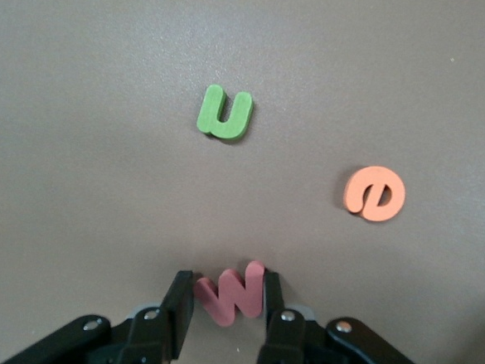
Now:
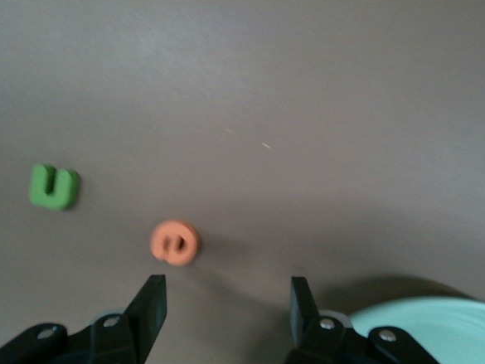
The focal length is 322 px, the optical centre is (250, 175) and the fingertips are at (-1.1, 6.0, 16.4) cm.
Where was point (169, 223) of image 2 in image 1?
[374, 169]
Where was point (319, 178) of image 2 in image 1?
out of view
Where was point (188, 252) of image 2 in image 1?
[393, 205]
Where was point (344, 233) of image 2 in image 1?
out of view
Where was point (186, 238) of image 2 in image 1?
[394, 189]
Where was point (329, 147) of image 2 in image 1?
out of view
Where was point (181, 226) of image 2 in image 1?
[391, 174]
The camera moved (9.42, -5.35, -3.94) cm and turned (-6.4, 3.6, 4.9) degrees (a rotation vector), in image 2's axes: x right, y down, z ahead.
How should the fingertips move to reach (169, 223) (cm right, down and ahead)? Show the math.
Same point in image 1: (374, 169)
Lens distortion: small
With the camera's turn undone = (374, 169) rotated by (6.4, -3.6, -4.9) degrees = (350, 124)
Shift in x = 350 - 169 = 181 px
Pixels from centre = 350 - 250 = 100 px
Depth = (focal length * move right - pixels from centre * move ahead) / shift = (322 * 9.42 - 100 * (-3.94)) / 181 = (3033.24 - (-394)) / 181 = 3427.24 / 181 = 18.9 cm
Right of the camera = (x - centre x) * depth / focal length = (169 - 250) * 18.9 / 322 = -4.8 cm
Down from the camera = (y - centre y) * depth / focal length = (223 - 175) * 18.9 / 322 = 2.8 cm
From the fingertips = (right, down, depth) - fingertips = (-4.8, 2.8, 18.9) - (-1.1, 6.0, 16.4) = (-3.7, -3.2, 2.5) cm
Would the fingertips close on that exact spot? no
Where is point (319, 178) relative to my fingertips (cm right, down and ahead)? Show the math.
Same point in image 1: out of view, so can't triangulate
Depth ~ 19.0 cm
Right of the camera = (x - centre x) * depth / focal length = (319 - 250) * 19.0 / 322 = 4.1 cm
Down from the camera = (y - centre y) * depth / focal length = (178 - 175) * 19.0 / 322 = 0.2 cm
From the fingertips = (right, down, depth) - fingertips = (4.1, 0.2, 19.0) - (-1.1, 6.0, 16.4) = (5.2, -5.8, 2.6) cm
Would the fingertips close on that exact spot? no
